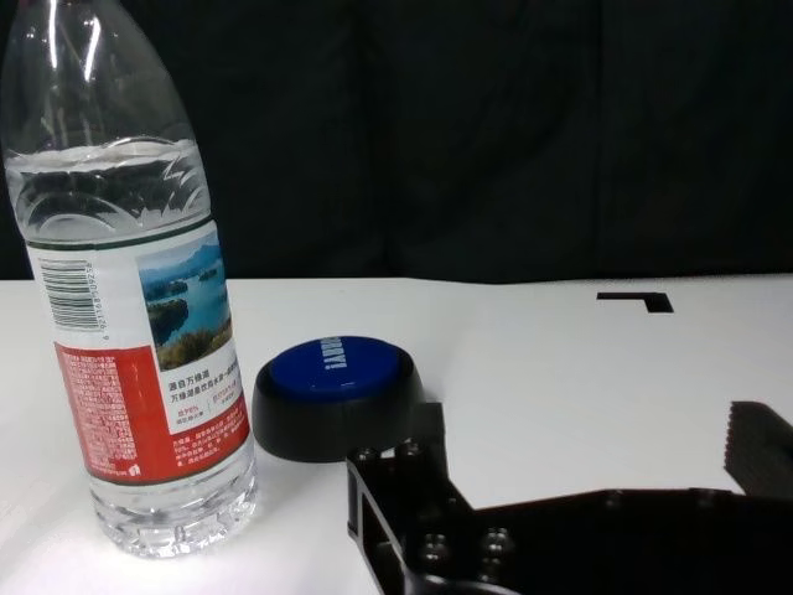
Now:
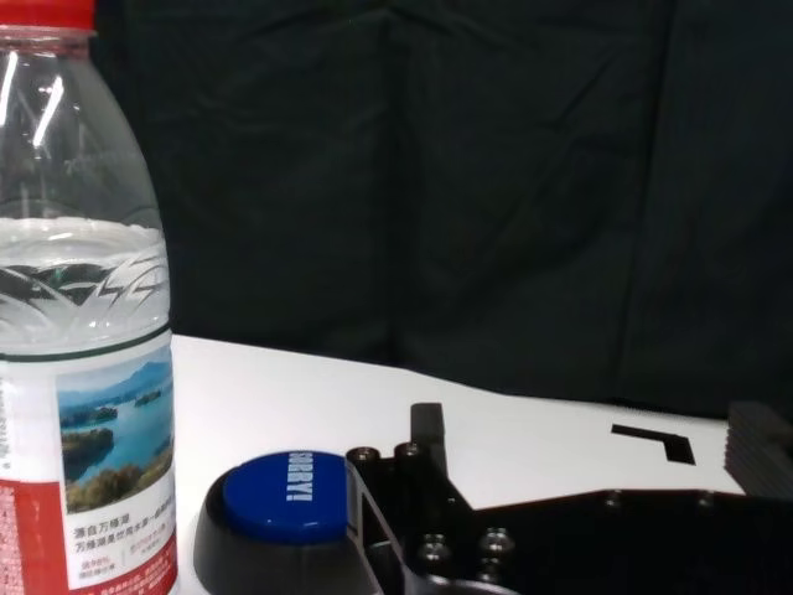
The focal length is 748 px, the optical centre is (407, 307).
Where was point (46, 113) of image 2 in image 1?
[92, 42]
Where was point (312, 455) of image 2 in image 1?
[339, 338]
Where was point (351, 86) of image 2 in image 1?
[317, 17]
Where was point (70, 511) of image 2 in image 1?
[162, 369]
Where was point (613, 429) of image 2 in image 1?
[599, 297]
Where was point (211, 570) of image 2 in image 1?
[268, 433]
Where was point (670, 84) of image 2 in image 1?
out of view
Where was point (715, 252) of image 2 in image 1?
[669, 120]
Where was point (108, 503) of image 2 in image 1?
[191, 361]
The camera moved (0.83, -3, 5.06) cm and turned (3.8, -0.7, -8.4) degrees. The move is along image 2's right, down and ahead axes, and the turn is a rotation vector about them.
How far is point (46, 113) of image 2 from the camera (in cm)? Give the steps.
Match in image 1: (92, 42)
Lens distortion: small
With the camera's turn undone = (92, 42) rotated by (-3.8, 0.7, 8.4) degrees = (147, 57)
Disparity in x = 147 - 46 = 101 px
Pixels from centre = 147 - 407 = -260 px
Depth = (focal length · move right - pixels from centre · move ahead) / disparity = (748 · 0.83 - (-260) · 5.06) / 101 = (620.84 - (-1315.6)) / 101 = 1936.44 / 101 = 19.2 cm
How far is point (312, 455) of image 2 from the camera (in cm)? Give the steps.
Match in image 1: (339, 338)
Lens distortion: small
With the camera's turn undone = (339, 338) rotated by (-3.8, 0.7, 8.4) degrees = (340, 378)
Disparity in y = 378 - 455 = -77 px
Pixels from centre = 378 - 307 = 71 px
Depth = (focal length · move down - pixels from centre · move ahead) / disparity = (748 · (-3) - 71 · 5.06) / (-77) = (-2244 - 359.26) / (-77) = -2603.26 / (-77) = 33.8 cm
